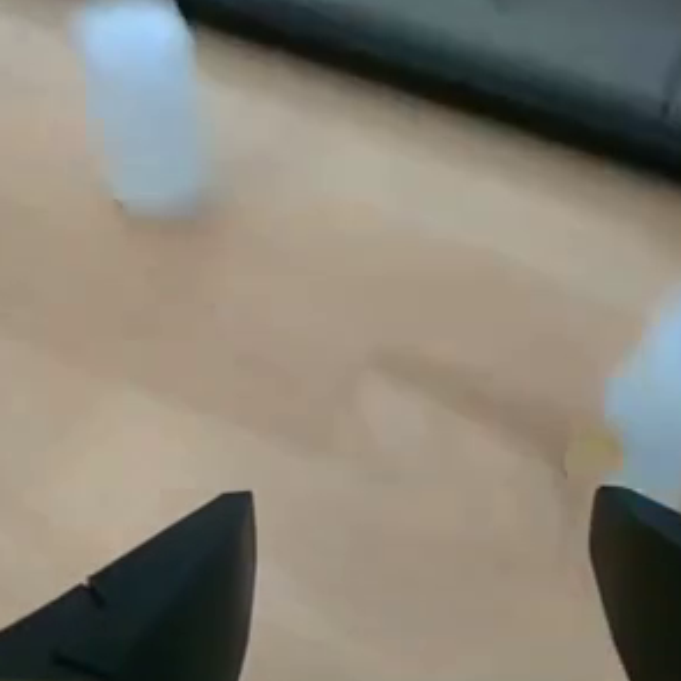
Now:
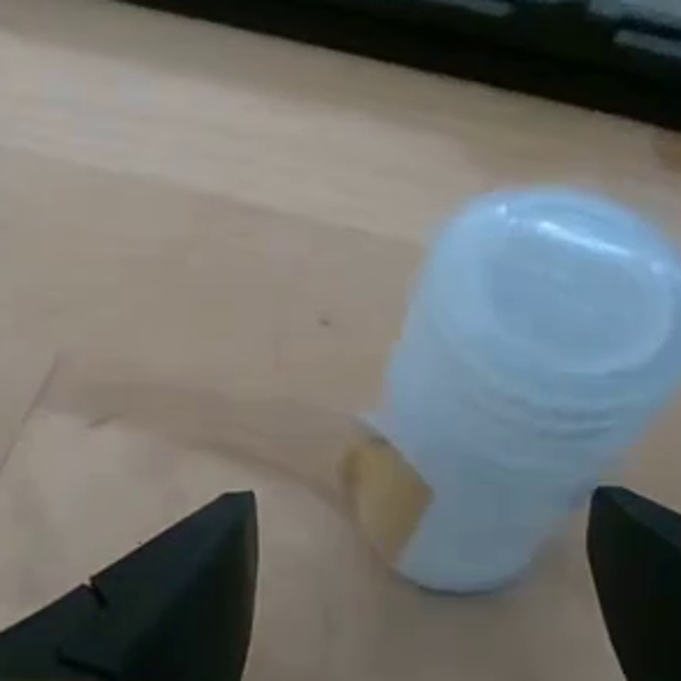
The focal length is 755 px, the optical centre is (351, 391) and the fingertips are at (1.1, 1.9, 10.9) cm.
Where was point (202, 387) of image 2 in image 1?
[466, 377]
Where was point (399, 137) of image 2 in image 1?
[606, 225]
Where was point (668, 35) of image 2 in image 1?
out of view
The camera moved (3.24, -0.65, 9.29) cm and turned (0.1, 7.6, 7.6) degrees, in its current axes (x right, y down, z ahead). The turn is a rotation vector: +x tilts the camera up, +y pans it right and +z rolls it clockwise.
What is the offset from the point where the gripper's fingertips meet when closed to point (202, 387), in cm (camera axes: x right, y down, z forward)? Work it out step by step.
Same point in image 1: (466, 377)
Lens distortion: small
Without the rotation = (466, 377) rotated by (-0.1, -7.6, -7.6) degrees = (363, 370)
Parallax in x = 363 - 202 = 161 px
Pixels from centre = 363 - 351 = 12 px
Depth = (focal length * move right - pixels from centre * move ahead) / parallax = (755 * 3.24 - 12 * 9.29) / 161 = (2446.2 - 111.48) / 161 = 2334.72 / 161 = 14.5 cm
Right of the camera = (x - centre x) * depth / focal length = (202 - 351) * 14.5 / 755 = -2.9 cm
Down from the camera = (y - centre y) * depth / focal length = (387 - 391) * 14.5 / 755 = -0.1 cm
From the fingertips = (right, down, depth) - fingertips = (-2.9, -0.1, 14.5) - (1.1, 1.9, 10.9) = (-4.0, -2.0, 3.6) cm
Would the fingertips close on that exact spot? no
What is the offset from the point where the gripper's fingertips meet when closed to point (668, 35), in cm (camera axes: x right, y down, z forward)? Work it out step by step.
Same point in image 1: out of view, so can't triangulate
Depth ≈ 18.6 cm
Right of the camera ≈ 7.9 cm
Down from the camera ≈ -8.9 cm
From the fingertips = (right, down, depth) - fingertips = (7.9, -8.9, 18.6) - (1.1, 1.9, 10.9) = (6.8, -10.8, 7.7) cm
Would the fingertips close on that exact spot? no
